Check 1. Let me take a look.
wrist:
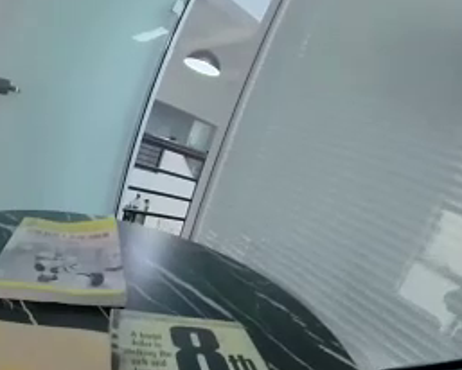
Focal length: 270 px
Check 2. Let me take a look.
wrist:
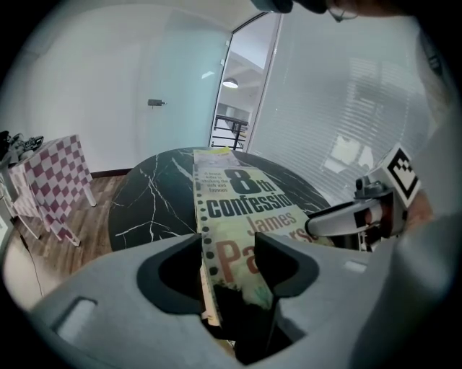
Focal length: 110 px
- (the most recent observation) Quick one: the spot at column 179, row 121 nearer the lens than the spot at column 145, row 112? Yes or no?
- no
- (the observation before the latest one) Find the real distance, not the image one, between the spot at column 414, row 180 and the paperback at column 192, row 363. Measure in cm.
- They're about 52.3 cm apart.
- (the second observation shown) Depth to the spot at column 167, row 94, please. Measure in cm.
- Roughly 107.6 cm from the viewpoint.
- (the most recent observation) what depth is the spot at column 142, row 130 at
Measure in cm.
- Its depth is about 109.7 cm.
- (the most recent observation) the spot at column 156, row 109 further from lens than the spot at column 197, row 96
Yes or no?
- no
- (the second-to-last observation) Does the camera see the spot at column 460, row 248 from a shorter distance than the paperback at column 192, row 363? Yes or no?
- no
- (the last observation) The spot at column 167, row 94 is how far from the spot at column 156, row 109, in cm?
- Around 25.0 cm.
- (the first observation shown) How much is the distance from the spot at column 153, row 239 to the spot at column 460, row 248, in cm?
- Roughly 65.4 cm in a straight line.
